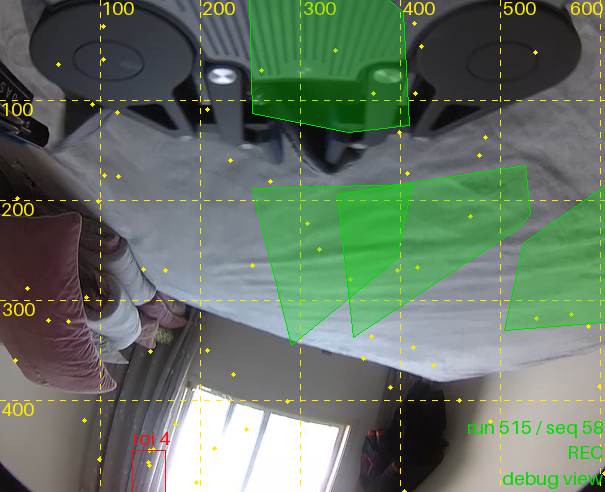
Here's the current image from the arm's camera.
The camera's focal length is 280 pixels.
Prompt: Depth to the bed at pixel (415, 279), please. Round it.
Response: 15 inches

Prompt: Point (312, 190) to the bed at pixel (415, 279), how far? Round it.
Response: 8 inches

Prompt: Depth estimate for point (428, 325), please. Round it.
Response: 21 inches

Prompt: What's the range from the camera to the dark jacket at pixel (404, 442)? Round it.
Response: 57 inches

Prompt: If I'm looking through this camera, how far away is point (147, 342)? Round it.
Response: 54 inches

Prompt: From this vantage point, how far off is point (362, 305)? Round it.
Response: 20 inches

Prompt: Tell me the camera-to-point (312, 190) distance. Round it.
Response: 11 inches

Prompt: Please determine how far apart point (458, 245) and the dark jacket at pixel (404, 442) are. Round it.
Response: 77 inches

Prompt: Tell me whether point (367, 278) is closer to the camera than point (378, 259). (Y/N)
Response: N

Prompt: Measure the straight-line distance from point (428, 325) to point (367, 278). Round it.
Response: 10 inches

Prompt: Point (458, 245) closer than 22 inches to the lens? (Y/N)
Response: Y

